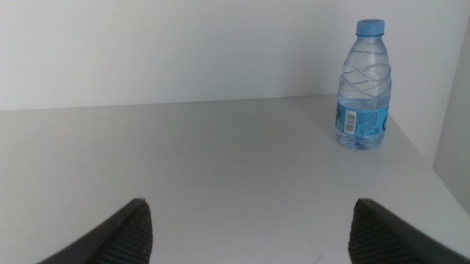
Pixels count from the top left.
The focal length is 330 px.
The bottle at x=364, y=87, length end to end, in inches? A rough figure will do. 6 in
